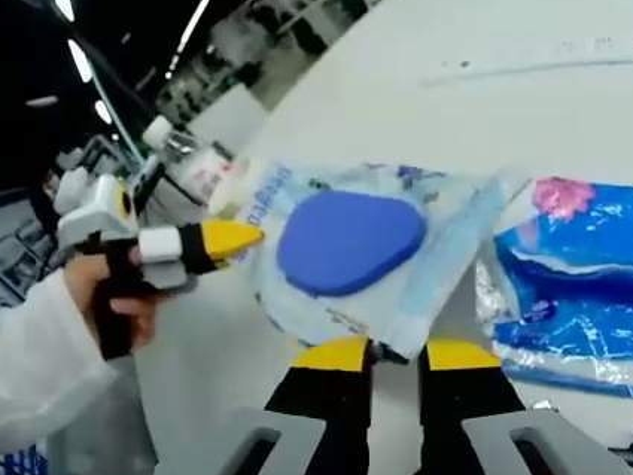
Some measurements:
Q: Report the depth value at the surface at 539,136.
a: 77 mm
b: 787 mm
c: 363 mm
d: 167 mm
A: d
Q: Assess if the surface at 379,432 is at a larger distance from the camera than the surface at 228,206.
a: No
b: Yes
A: a
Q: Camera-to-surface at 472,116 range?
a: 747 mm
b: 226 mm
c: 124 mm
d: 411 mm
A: b
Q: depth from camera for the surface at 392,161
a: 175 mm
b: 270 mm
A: b
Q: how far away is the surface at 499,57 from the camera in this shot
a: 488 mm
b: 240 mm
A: b
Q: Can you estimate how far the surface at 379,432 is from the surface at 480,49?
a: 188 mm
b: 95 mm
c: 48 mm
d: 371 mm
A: d
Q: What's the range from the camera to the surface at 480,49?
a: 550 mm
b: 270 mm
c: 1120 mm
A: b
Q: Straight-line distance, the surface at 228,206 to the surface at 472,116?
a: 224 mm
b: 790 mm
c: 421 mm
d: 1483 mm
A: a
